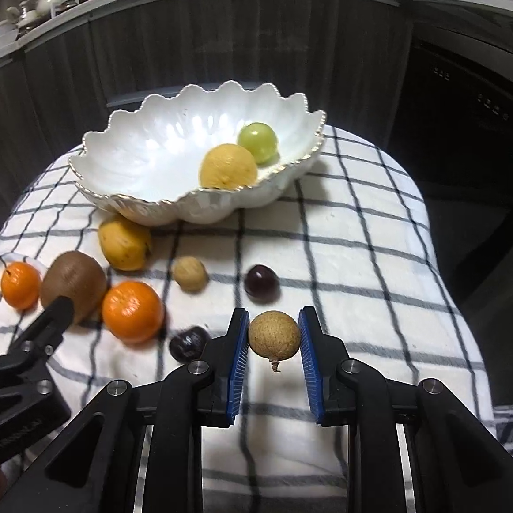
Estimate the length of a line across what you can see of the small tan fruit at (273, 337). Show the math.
Physical size: about 2.1 cm
Edge pixels: (257, 354), (292, 318)
Apparent size = sqrt((292 - 257)^2 + (354 - 318)^2) = 50 px
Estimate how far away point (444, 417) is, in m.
0.05
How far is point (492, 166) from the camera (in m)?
0.36
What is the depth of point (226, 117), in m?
0.37
